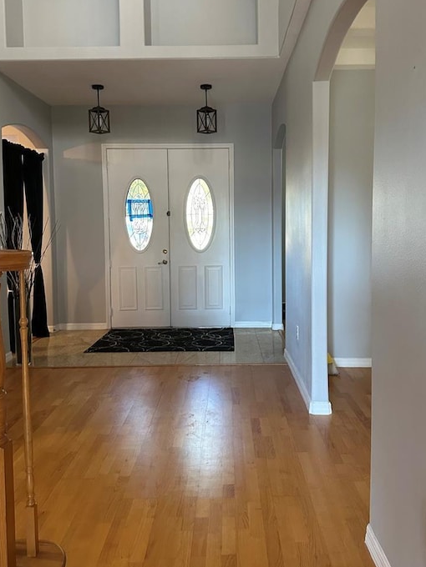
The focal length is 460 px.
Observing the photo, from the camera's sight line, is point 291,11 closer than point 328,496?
No

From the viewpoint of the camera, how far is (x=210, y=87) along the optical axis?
195 inches

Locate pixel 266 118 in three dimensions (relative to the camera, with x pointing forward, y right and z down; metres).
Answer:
(5.70, 0.67, -2.10)

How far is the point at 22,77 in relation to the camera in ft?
15.0

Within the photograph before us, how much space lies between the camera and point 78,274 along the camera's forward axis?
6074 millimetres

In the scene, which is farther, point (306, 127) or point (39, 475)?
point (306, 127)

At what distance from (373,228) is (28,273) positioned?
141 inches

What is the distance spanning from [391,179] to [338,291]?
8.89ft

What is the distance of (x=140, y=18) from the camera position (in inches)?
158

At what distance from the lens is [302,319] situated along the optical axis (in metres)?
3.64

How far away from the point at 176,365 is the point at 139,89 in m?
3.03

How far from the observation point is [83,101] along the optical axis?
5538 millimetres

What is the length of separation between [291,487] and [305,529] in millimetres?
323

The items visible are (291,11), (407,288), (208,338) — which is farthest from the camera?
(208,338)

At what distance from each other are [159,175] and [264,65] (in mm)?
2124

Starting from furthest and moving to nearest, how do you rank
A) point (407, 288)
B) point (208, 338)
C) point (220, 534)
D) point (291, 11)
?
point (208, 338) → point (291, 11) → point (220, 534) → point (407, 288)

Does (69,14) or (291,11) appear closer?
(291,11)

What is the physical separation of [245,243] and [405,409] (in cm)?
449

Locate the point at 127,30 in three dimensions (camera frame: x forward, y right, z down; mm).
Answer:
(4012, -768, -2275)

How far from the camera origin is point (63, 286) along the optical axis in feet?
20.0

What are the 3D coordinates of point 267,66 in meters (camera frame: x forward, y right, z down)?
(4.27, 0.52, -2.09)

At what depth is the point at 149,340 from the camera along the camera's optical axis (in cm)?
550

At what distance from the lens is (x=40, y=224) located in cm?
555
